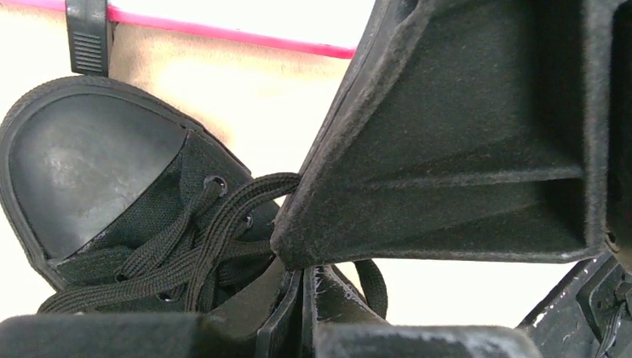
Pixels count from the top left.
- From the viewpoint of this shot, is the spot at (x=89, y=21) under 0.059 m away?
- No.
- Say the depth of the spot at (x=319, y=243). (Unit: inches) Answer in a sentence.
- The distance between the lens and the spot at (x=319, y=243) is 3.8 in.
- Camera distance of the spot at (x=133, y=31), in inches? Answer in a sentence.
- From where the picture was taken, the spot at (x=133, y=31) is about 6.9 in away.
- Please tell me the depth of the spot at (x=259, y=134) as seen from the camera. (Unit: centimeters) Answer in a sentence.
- The spot at (x=259, y=134) is at a depth of 19.7 cm.
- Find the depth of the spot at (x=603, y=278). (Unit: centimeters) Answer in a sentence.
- The distance between the lens and the spot at (x=603, y=278) is 29.9 cm.
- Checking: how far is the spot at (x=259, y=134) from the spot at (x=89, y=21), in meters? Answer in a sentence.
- The direct distance between the spot at (x=259, y=134) and the spot at (x=89, y=21) works out to 0.087 m.
